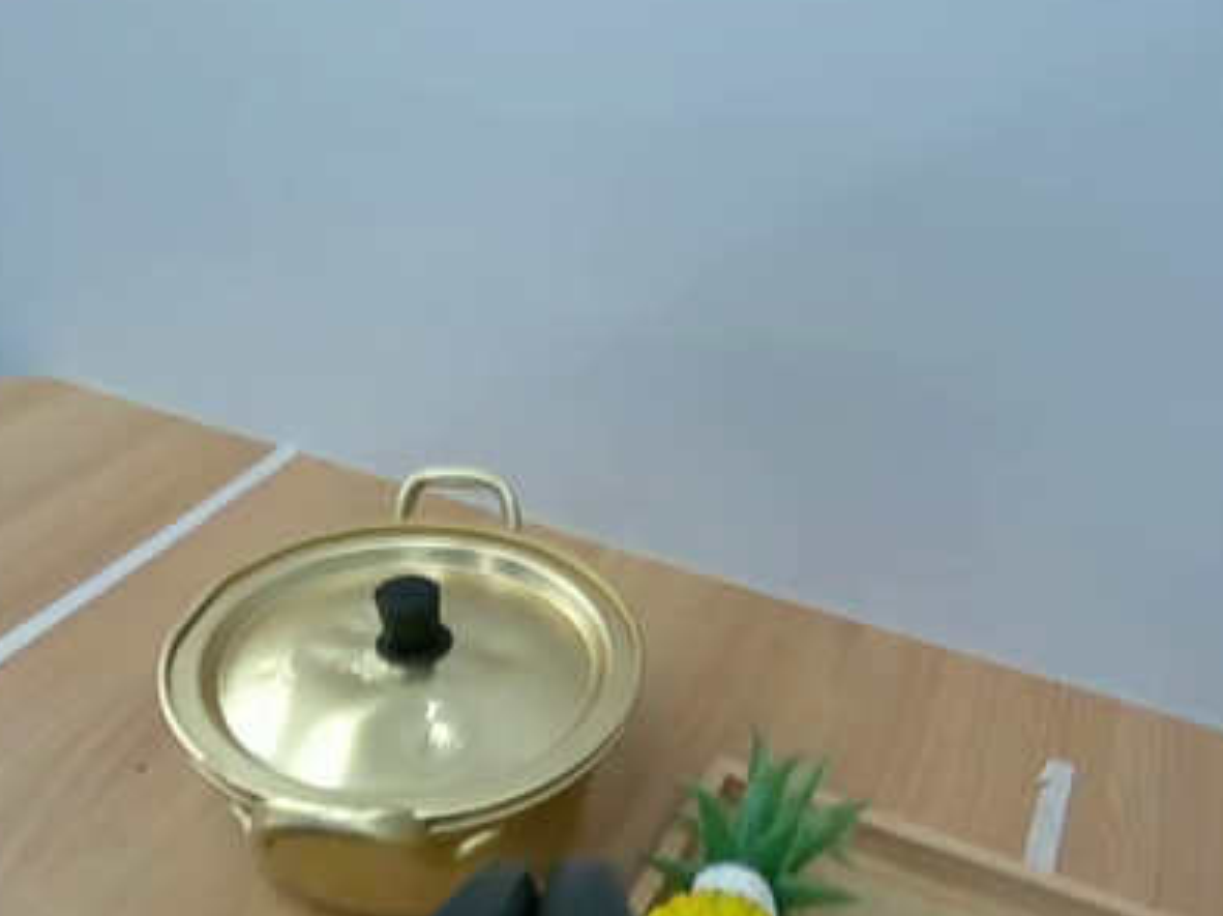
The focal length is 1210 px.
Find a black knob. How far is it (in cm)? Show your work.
Position in the image: (414, 638)
Edges: (410, 575), (415, 665)
Apparent size = √((415 - 410)² + (665 - 575)²) = 90 px
Physical size ≈ 3.2 cm
Depth = focal length × physical size / apparent size = 1210 × 3.2 / 90 = 43.0 cm
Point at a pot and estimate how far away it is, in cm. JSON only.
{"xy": [401, 697], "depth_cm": 41.5}
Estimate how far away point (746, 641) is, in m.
0.579
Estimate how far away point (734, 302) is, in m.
0.536
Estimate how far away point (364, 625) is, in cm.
44.6
